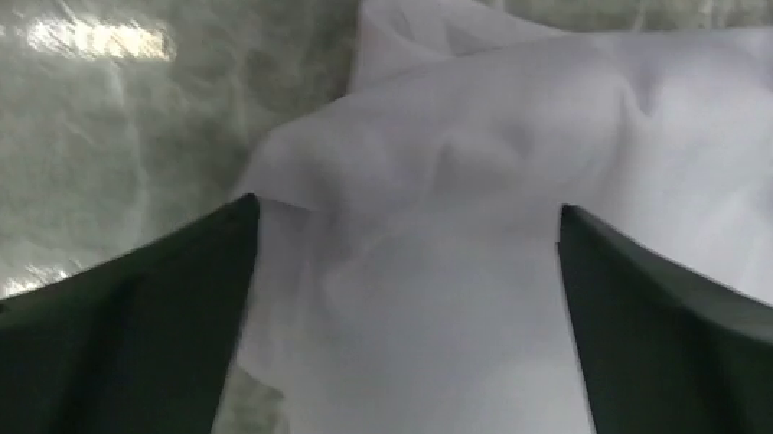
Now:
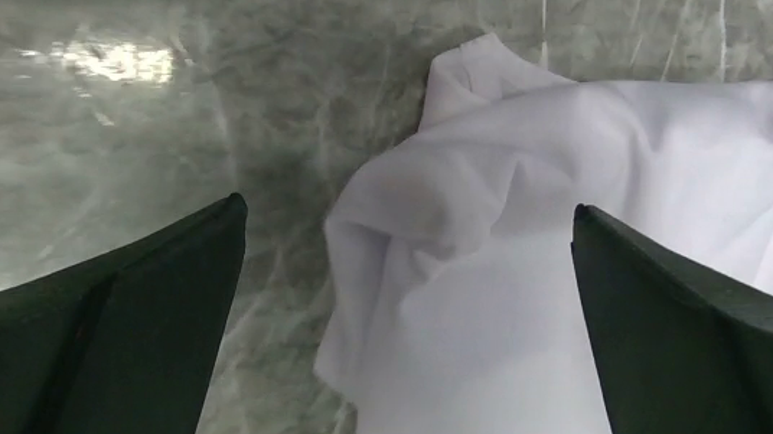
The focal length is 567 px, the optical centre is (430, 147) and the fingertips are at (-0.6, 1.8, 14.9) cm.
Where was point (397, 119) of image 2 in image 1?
[327, 74]
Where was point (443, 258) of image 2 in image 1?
[373, 231]
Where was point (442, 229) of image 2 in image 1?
[375, 204]
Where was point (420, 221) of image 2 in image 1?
[348, 195]
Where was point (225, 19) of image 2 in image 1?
out of view
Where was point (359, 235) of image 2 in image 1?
[276, 211]
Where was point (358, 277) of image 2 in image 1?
[276, 255]
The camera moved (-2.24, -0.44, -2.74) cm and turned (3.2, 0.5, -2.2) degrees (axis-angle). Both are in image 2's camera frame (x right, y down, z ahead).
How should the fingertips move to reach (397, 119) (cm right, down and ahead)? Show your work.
Match in image 1: (327, 74)
Lens distortion: small
Without the rotation = (327, 74) rotated by (-3.2, -0.5, 2.2) degrees = (325, 102)
Parallax in x = 325 - 397 = -72 px
Pixels from centre = 325 - 430 = -105 px
Depth = (focal length * move right - pixels from centre * move ahead) / parallax = (567 * (-2.24) - (-105) * (-2.74)) / (-72) = (-1270.08 - 287.7) / (-72) = -1557.78 / (-72) = 21.6 cm
Right of the camera = (x - centre x) * depth / focal length = (397 - 430) * 21.6 / 567 = -1.3 cm
Down from the camera = (y - centre y) * depth / focal length = (119 - 147) * 21.6 / 567 = -1.1 cm
Offset = (right, down, depth) - fingertips = (-1.3, -1.1, 21.6) - (-0.6, 1.8, 14.9) = (-0.7, -2.9, 6.7) cm
Would the fingertips close on that exact spot? no
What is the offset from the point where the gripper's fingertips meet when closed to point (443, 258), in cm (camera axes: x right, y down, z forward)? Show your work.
Match in image 1: (373, 231)
Lens distortion: small
Without the rotation = (373, 231) rotated by (-3.2, -0.5, 2.2) degrees = (364, 261)
Parallax in x = 364 - 443 = -79 px
Pixels from centre = 364 - 430 = -66 px
Depth = (focal length * move right - pixels from centre * move ahead) / parallax = (567 * (-2.24) - (-66) * (-2.74)) / (-79) = (-1270.08 - 180.84) / (-79) = -1450.92 / (-79) = 18.4 cm
Right of the camera = (x - centre x) * depth / focal length = (443 - 430) * 18.4 / 567 = 0.4 cm
Down from the camera = (y - centre y) * depth / focal length = (258 - 147) * 18.4 / 567 = 3.6 cm
Offset = (right, down, depth) - fingertips = (0.4, 3.6, 18.4) - (-0.6, 1.8, 14.9) = (1.0, 1.8, 3.5) cm
Would the fingertips close on that exact spot? no
